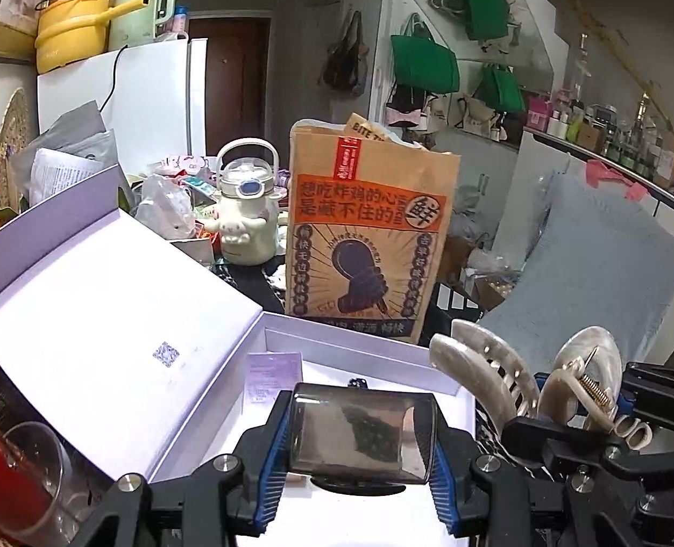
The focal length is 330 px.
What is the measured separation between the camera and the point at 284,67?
9.487 ft

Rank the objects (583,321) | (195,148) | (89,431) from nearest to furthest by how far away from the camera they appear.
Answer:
(89,431)
(583,321)
(195,148)

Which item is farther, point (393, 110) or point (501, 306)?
point (393, 110)

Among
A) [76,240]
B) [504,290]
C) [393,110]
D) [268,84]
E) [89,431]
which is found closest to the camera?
[89,431]

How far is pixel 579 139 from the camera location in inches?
45.90

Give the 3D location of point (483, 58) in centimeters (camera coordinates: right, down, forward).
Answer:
(102.5, -162.6, 187.5)

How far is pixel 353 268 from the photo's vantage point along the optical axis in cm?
32.1

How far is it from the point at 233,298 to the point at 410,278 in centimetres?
18.1

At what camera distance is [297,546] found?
0.600 ft

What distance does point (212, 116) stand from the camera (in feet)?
10.584

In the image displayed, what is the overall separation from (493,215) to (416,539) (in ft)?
7.124

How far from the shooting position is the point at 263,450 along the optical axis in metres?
0.079

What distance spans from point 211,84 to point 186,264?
365.8cm

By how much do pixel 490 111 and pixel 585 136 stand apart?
107.0 cm

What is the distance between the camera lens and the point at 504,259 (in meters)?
1.584

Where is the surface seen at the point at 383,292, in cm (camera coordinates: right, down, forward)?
(4.8, 1.9, 33.4)

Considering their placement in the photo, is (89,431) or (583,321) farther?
(583,321)

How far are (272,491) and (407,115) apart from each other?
6.484ft

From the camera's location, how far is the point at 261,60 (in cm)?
315.5

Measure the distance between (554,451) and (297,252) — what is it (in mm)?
261

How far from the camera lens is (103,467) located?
155mm

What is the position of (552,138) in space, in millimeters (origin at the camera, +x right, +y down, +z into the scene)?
(1031, -700, 1272)

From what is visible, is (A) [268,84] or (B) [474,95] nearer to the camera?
(B) [474,95]
